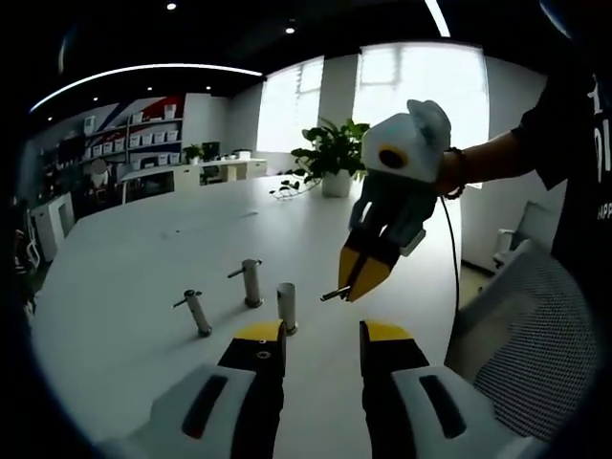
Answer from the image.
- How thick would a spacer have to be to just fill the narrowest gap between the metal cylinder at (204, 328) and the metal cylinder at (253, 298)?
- 6.5cm
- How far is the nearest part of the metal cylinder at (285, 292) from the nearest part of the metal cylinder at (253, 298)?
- 4.7cm
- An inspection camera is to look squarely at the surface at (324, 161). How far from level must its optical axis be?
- 18°
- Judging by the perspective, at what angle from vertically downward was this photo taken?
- 68°
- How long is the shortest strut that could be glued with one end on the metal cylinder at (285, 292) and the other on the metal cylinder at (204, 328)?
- 8.3cm
